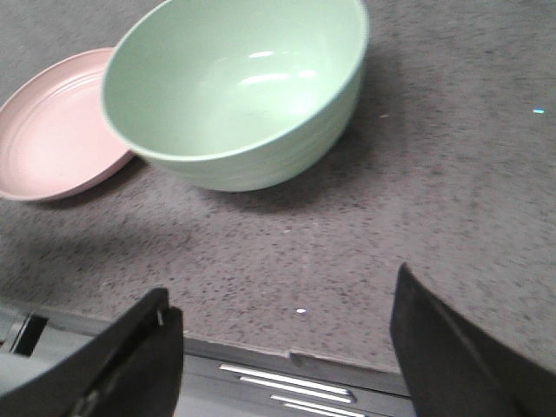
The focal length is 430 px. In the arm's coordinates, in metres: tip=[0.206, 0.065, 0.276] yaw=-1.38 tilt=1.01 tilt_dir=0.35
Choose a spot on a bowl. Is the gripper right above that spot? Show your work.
Bowl: pixel (232, 95)
Spot straight below the gripper: below the image
Error right in the image ≈ -0.077 m
Error up in the image ≈ 0.265 m
Image right, in the arm's axes = (cos(yaw), sin(yaw)) = (cos(-1.38), sin(-1.38)) = (0.190, -0.982)
Image up, in the arm's axes = (-sin(yaw), cos(yaw)) = (0.982, 0.190)
Move = error right × image right + error up × image up = -0.077 × (0.190, -0.982) + 0.265 × (0.982, 0.190) = (0.246, 0.126) m
Target = tip + move = (0.206, 0.065) + (0.246, 0.126) = (0.452, 0.191) m
Distance to move = √(0.246² + 0.126²) = 0.276 m
Lined up (within 0.02 m)? 0.276 ≥ 0.02, so no
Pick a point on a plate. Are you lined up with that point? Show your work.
Plate: pixel (61, 149)
Spot straight below the gripper: below the image
Error right in the image ≈ -0.264 m
Error up in the image ≈ 0.256 m
Image right, in the arm's axes = (cos(yaw), sin(yaw)) = (cos(-1.38), sin(-1.38)) = (0.190, -0.982)
Image up, in the arm's axes = (-sin(yaw), cos(yaw)) = (0.982, 0.190)
Move = error right × image right + error up × image up = -0.264 × (0.190, -0.982) + 0.256 × (0.982, 0.190) = (0.201, 0.308) m
Target = tip + move = (0.206, 0.065) + (0.201, 0.308) = (0.407, 0.373) m
Distance to move = √(0.201² + 0.308²) = 0.368 m
Lined up (within 0.02 m)? 0.368 ≥ 0.02, so no
